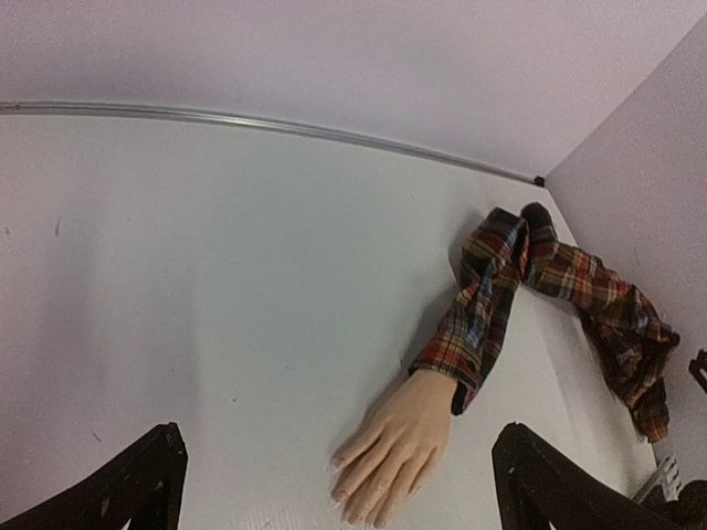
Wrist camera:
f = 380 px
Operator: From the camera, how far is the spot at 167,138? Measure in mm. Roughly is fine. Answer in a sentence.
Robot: The spot at 167,138 lies at roughly 453 mm from the camera.
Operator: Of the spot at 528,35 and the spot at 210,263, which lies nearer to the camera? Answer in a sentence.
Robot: Measured from the camera, the closer of the spot at 528,35 and the spot at 210,263 is the spot at 210,263.
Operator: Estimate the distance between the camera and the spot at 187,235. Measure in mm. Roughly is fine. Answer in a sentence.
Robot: Looking through the camera, the spot at 187,235 is about 392 mm away.
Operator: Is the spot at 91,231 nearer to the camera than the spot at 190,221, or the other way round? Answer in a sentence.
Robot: In this photo, of the spot at 190,221 and the spot at 91,231, the one closer to the camera is the spot at 91,231.
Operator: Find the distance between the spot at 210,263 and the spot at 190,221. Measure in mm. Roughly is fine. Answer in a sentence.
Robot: distance from the spot at 210,263 to the spot at 190,221 is roughly 59 mm
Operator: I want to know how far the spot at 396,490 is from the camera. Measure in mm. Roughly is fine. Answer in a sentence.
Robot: From the viewpoint of this photo, the spot at 396,490 is 310 mm away.
